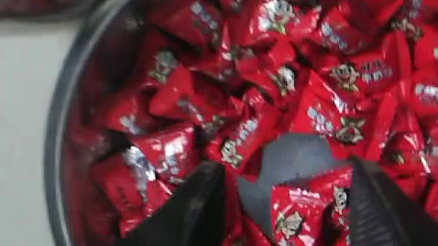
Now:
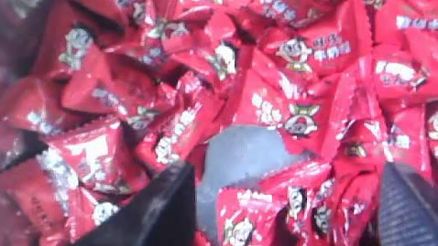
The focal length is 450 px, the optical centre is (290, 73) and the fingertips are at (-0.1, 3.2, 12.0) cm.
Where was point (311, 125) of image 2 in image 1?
[358, 135]
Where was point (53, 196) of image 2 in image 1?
[134, 186]
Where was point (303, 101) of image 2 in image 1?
[352, 115]
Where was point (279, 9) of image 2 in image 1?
[334, 40]
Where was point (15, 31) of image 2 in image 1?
[116, 52]
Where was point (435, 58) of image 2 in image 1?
out of view
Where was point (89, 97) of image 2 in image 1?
[174, 106]
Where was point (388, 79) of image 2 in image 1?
[426, 99]
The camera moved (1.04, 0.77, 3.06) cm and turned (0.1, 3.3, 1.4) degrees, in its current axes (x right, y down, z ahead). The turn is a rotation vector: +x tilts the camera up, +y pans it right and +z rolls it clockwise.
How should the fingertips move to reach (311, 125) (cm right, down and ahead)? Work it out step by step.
In image 1: (358, 135)
Lens distortion: small
Corrected for the turn = (358, 135) rotated by (-0.1, -3.3, -1.4) degrees = (333, 134)
Shift in x = 333 - 311 = 22 px
Pixels from centre = 333 - 290 = 43 px
Depth = (focal length * move right - pixels from centre * move ahead) / shift = (450 * 1.04 - 43 * 3.06) / 22 = (468 - 131.58) / 22 = 336.42 / 22 = 15.3 cm
Right of the camera = (x - centre x) * depth / focal length = (311 - 290) * 15.3 / 450 = 0.7 cm
Down from the camera = (y - centre y) * depth / focal length = (125 - 73) * 15.3 / 450 = 1.8 cm
From the fingertips = (right, down, depth) - fingertips = (0.7, 1.8, 15.3) - (-0.1, 3.2, 12.0) = (0.8, -1.4, 3.3) cm
Is that point where the fingertips would close? no
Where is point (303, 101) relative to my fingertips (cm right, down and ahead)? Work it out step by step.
In image 1: (352, 115)
Lens distortion: small
Corrected for the turn = (352, 115) rotated by (-0.1, -3.3, -1.4) degrees = (327, 114)
Shift in x = 327 - 303 = 24 px
Pixels from centre = 327 - 290 = 37 px
Depth = (focal length * move right - pixels from centre * move ahead) / shift = (450 * 1.04 - 37 * 3.06) / 24 = (468 - 113.22) / 24 = 354.78 / 24 = 14.8 cm
Right of the camera = (x - centre x) * depth / focal length = (303 - 290) * 14.8 / 450 = 0.4 cm
Down from the camera = (y - centre y) * depth / focal length = (101 - 73) * 14.8 / 450 = 0.9 cm
From the fingertips = (right, down, depth) - fingertips = (0.4, 0.9, 14.8) - (-0.1, 3.2, 12.0) = (0.5, -2.3, 2.8) cm
Is that point where the fingertips would close? no
